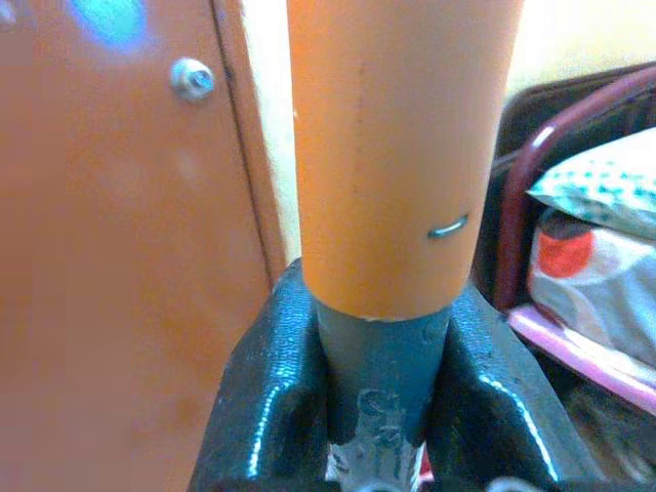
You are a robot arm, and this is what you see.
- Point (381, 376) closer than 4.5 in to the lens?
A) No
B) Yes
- B
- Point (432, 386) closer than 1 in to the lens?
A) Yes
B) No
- B
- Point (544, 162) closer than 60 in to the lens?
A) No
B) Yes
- B
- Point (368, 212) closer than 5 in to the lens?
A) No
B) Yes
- B
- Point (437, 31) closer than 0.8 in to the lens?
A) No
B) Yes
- A
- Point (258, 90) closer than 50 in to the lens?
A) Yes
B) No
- A
